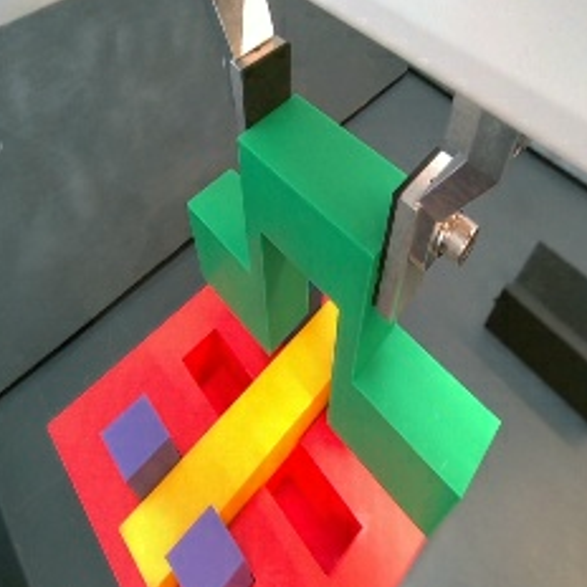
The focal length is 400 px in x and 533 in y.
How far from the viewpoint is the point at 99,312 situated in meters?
0.409

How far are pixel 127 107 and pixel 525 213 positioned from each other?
461 mm

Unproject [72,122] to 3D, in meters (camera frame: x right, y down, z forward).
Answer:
(-0.212, -0.123, 0.382)

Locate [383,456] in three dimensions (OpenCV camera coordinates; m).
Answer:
(0.041, 0.056, 0.179)

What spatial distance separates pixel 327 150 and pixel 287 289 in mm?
76

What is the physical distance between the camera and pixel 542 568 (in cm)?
29.7

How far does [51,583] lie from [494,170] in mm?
357

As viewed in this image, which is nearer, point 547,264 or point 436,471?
point 436,471

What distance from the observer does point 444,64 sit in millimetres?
67

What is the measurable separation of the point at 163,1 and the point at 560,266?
1.507ft

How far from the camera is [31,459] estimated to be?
0.339 meters

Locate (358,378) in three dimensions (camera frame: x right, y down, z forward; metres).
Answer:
(0.028, 0.028, 0.171)

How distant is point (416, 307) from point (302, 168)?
299 mm

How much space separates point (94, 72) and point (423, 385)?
1.265ft

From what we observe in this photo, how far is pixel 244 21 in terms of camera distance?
14.1 centimetres

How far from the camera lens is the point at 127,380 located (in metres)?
0.312

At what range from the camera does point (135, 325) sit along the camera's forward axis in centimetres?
40.2

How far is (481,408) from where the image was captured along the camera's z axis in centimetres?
16.3

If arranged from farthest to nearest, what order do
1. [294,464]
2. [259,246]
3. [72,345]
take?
[72,345]
[294,464]
[259,246]

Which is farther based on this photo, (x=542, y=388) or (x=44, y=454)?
(x=542, y=388)

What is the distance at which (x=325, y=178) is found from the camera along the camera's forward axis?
140 millimetres

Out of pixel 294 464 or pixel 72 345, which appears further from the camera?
pixel 72 345

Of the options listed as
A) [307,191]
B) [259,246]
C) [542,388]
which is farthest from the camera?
[542,388]
